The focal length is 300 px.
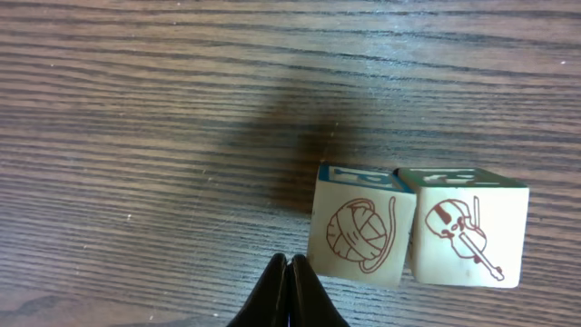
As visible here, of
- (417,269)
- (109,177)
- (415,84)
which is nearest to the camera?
(417,269)

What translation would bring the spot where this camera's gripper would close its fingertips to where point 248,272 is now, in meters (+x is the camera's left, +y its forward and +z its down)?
(0.017, 0.034, 0.013)

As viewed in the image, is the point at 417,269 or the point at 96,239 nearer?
the point at 417,269

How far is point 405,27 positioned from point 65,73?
0.456 ft

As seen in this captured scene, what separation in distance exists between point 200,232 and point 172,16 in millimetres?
89

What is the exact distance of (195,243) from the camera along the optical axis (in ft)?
0.425

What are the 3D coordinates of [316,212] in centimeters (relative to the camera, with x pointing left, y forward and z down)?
(-0.9, 8.8, 1.5)

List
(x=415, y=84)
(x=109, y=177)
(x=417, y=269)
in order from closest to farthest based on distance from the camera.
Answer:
(x=417, y=269) → (x=415, y=84) → (x=109, y=177)

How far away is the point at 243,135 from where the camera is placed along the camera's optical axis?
0.390 feet

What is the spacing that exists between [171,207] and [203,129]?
0.038 meters

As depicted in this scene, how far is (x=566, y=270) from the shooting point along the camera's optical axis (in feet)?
0.364

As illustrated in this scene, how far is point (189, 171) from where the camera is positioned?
0.408 ft

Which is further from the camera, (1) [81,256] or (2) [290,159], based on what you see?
(1) [81,256]

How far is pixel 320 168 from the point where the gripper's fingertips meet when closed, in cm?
3.8

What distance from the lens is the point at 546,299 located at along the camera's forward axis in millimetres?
114

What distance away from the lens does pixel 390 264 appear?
0.087m

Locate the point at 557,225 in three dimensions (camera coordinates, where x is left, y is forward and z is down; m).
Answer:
(-0.101, 0.109, 0.024)

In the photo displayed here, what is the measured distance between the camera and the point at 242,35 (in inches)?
4.44

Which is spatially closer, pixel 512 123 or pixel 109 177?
pixel 512 123

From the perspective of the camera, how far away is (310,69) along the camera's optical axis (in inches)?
4.39

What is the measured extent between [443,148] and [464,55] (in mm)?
34

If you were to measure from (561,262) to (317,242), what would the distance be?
3.87 inches

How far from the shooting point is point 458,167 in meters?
0.110

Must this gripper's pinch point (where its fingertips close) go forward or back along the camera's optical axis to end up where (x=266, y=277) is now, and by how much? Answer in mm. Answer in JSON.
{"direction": "back", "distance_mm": 20}

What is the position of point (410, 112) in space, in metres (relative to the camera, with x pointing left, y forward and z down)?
(-0.046, 0.109, -0.019)

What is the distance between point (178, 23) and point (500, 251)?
0.135 meters

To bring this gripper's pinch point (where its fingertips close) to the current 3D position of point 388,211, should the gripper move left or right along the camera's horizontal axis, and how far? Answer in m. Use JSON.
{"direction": "right", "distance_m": 0.029}
